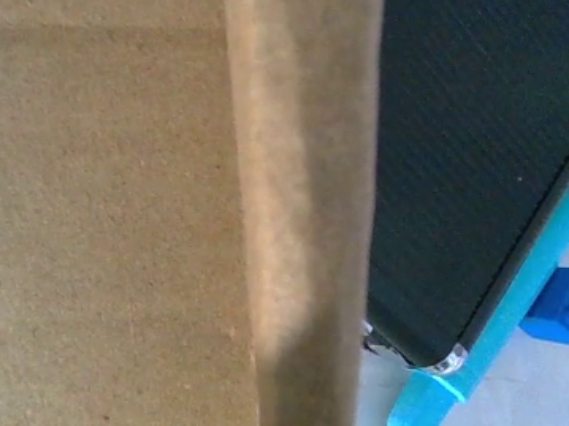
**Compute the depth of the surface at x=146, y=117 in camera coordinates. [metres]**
Approximately 0.239 metres.

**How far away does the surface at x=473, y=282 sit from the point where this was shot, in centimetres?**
It's 25.0 centimetres away.

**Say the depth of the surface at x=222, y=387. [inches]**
Roughly 9.5 inches.

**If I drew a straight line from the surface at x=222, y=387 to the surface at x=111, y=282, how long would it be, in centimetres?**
It's about 5.9 centimetres.

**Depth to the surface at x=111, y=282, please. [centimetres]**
Somewhere near 23.5 centimetres.

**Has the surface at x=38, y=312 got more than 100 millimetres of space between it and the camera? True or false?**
true

